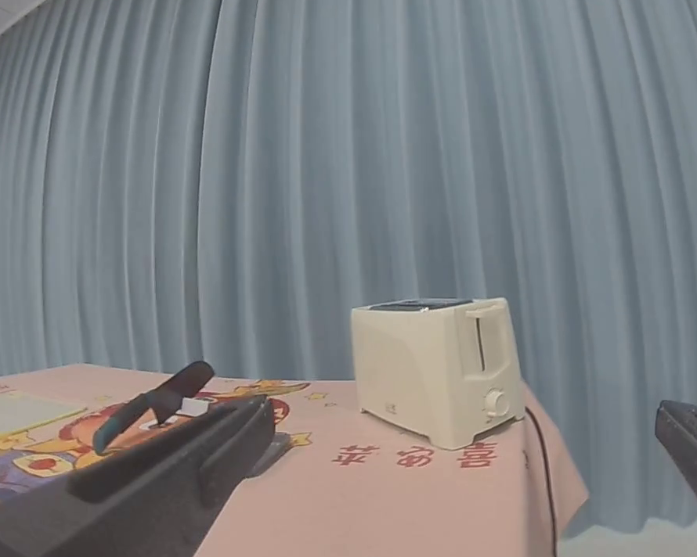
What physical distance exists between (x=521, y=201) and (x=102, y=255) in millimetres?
1770

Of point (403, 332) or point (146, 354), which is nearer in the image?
point (403, 332)

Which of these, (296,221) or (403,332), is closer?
(403,332)

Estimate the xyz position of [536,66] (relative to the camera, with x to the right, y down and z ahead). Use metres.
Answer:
(0.544, -0.639, 1.024)

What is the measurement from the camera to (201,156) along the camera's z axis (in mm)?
1506

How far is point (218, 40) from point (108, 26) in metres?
0.950

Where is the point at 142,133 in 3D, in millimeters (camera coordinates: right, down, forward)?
(-933, -591, 1701)

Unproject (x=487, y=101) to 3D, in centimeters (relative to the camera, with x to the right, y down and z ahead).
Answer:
(40.7, -54.0, 110.7)

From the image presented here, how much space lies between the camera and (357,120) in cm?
127.5

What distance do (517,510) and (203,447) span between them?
32.0cm

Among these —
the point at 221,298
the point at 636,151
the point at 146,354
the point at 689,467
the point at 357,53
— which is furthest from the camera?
the point at 146,354

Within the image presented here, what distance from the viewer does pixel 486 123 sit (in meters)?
1.112

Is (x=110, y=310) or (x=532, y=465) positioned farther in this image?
(x=110, y=310)

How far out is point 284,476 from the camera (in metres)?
0.438

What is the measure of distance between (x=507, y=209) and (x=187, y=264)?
3.796 ft

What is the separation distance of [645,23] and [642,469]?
1.433 metres

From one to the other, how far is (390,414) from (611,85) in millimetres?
1096

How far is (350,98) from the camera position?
127.1 cm

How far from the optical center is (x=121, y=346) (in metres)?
1.777

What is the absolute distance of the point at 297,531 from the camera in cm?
33.4

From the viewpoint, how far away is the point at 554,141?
1.043 metres

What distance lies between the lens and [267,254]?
1.461m

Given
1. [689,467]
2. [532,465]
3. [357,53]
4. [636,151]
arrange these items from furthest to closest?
[357,53] > [636,151] > [532,465] > [689,467]
